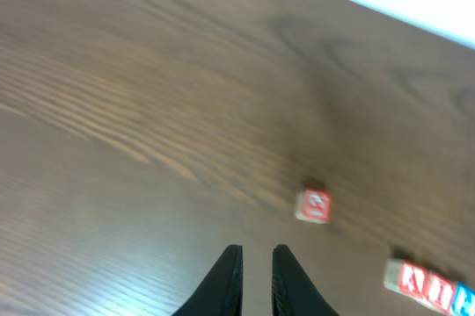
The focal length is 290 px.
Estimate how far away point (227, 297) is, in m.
0.063
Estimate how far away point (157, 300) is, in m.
0.302
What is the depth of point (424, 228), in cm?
35.3
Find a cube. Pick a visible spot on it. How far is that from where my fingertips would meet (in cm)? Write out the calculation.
Where the fingertips would meet: pixel (252, 259), depth ≈ 9.5 cm
Cube: pixel (312, 211), depth ≈ 31.4 cm
Forward = object depth - fingertip depth = 31.4 - 9.5 = 21.9 cm
Right of the fingertips ≈ 6.4 cm
Down from the fingertips ≈ 2.5 cm
Total distance = sqrt(forward^2 + right^2 + down^2) = sqrt(21.9^2 + 6.4^2 + 2.5^2) = 23.0 cm
